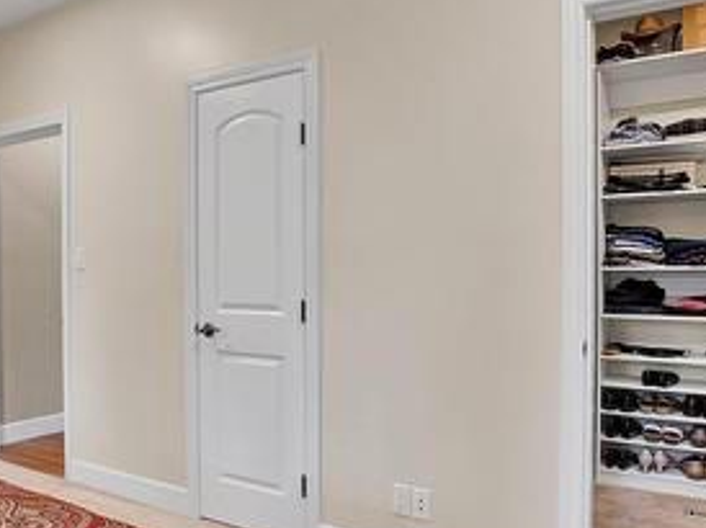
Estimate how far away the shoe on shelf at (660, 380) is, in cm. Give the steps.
Opposite edges: (640, 377), (680, 380)
Actual span ≈ 22.0 cm
Apparent span = √((680 − 640)² + (380 − 377)²) = 40 px
Focal length ≈ 640 px
Depth = focal length × actual span ÷ apparent span = 640 × 22.0 ÷ 40 = 352.0 cm
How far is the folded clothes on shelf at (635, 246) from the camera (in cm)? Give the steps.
Opposite edges: (604, 244), (665, 244)
Actual span ≈ 34.8 cm
Apparent span = 665 − 604 = 61 px
Depth = focal length × actual span ÷ apparent span = 640 × 34.8 ÷ 61 = 365.1 cm
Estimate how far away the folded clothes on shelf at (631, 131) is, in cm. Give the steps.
Opposite edges: (606, 134), (664, 134)
Actual span ≈ 32.2 cm
Apparent span = 664 − 606 = 58 px
Depth = focal length × actual span ÷ apparent span = 640 × 32.2 ÷ 58 = 355.3 cm
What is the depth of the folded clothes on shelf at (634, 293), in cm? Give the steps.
Opposite edges: (603, 295), (666, 295)
Actual span ≈ 35.1 cm
Apparent span = 666 − 603 = 63 px
Depth = focal length × actual span ÷ apparent span = 640 × 35.1 ÷ 63 = 356.6 cm
